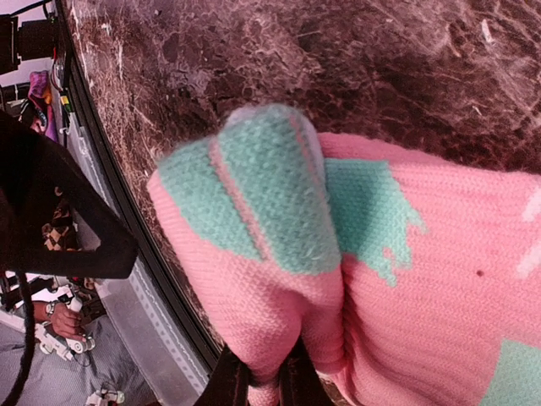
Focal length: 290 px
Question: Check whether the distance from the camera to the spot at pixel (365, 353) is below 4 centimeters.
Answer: Nope

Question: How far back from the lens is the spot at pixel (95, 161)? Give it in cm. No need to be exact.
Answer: Depth: 28 centimeters.

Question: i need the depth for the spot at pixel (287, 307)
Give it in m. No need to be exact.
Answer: About 0.06 meters from the camera.

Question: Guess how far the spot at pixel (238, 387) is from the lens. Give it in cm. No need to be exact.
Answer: Around 6 centimeters.

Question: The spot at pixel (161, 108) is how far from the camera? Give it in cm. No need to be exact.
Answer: Looks like 15 centimeters.

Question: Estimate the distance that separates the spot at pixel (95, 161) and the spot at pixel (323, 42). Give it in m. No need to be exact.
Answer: Close to 0.29 meters.

